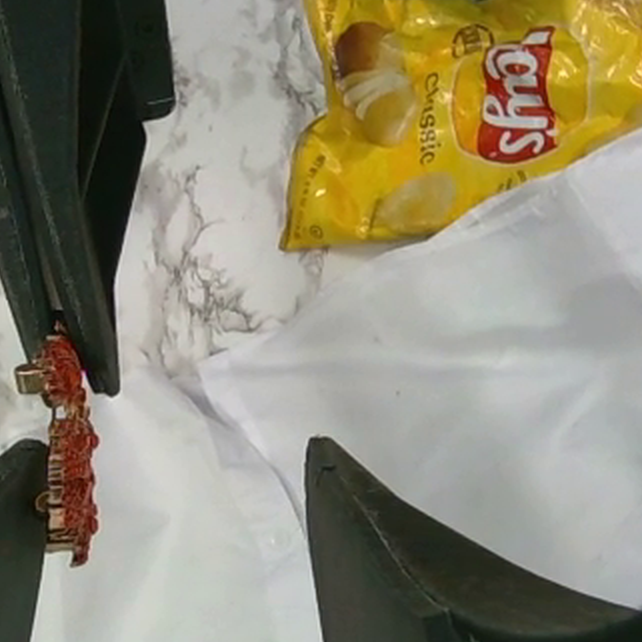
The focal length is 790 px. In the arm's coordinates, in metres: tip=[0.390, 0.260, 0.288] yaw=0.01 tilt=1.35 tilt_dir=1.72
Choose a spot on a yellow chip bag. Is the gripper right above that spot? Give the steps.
Yellow chip bag: pixel (465, 99)
Going straight down, the gripper lands at: (489, 607)
Gap right in the image ≈ 0.033 m, after correcting for the viewing angle (in raw pixels, the point is left of the landing spot)
Gap up in the image ≈ 0.265 m
Image right, in the arm's axes = (cos(yaw), sin(yaw)) = (cos(0.01), sin(0.01)) = (1.000, 0.010)
Image up, in the arm's axes = (-sin(yaw), cos(yaw)) = (-0.010, 1.000)
Move = gap right * image right + gap up * image up = 0.033 * (1.000, 0.010) + 0.265 * (-0.010, 1.000) = (0.030, 0.265) m
New position = tip + move = (0.390, 0.260) + (0.030, 0.265) = (0.420, 0.525) m
Length of the move = sqrt(0.030^2 + 0.265^2) = 0.267 m
Lined up (within 0.02 m)? 0.267 >= 0.02, so no
